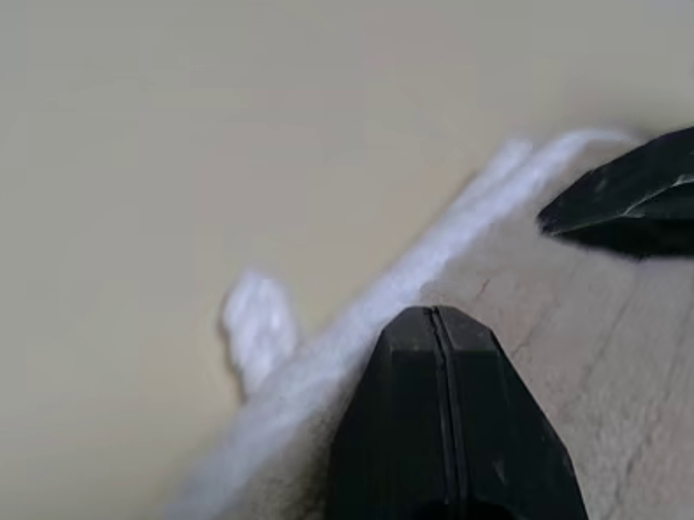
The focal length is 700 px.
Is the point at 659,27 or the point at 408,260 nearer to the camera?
the point at 408,260

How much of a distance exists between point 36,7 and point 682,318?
9.72 inches

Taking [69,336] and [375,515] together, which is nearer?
[375,515]

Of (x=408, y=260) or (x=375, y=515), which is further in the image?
(x=408, y=260)

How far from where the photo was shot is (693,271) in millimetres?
185

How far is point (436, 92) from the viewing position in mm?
253

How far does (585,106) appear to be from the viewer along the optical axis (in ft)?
0.85

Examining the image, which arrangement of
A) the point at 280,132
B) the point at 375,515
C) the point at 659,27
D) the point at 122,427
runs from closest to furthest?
1. the point at 375,515
2. the point at 122,427
3. the point at 280,132
4. the point at 659,27

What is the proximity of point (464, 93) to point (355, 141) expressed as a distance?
54 mm

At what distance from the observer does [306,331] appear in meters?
0.17

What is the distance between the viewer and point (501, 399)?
94 mm

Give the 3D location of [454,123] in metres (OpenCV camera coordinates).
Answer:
(0.037, -0.047, 0.240)

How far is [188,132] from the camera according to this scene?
0.726ft

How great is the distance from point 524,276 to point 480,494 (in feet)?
0.34

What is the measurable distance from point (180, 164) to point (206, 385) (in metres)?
0.08

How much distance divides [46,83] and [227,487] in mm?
172

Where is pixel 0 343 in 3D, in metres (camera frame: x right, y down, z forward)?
(-0.080, 0.019, 0.161)

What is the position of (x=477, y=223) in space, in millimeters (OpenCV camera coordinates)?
(35, -10, 188)

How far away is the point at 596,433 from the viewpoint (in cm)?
12.8

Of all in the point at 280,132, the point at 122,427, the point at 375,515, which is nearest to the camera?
the point at 375,515

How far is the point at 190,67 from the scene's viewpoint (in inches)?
9.72

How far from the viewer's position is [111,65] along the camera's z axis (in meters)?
0.24

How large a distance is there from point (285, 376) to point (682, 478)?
0.263 ft
